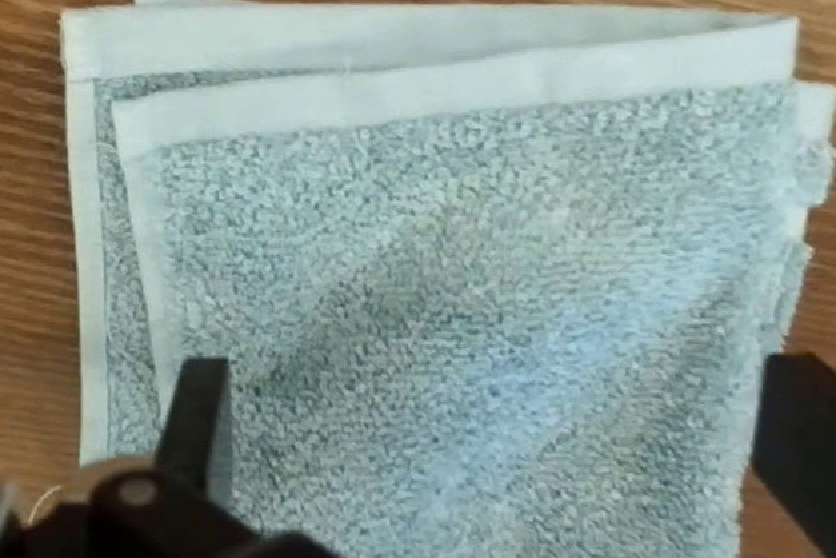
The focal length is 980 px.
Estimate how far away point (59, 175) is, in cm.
25.1
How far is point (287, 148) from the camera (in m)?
0.250
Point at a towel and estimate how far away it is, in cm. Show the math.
Location: (470, 228)
Opposite edges: (83, 299), (789, 316)
Size in pixels = √((789 - 83)² + (316 - 299)²) = 706 px
True size ≈ 19.1 cm
Distance from the camera = focal length · true size / size in pixels = 980 · 19.1 / 706 = 26.5 cm
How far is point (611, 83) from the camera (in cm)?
24.6
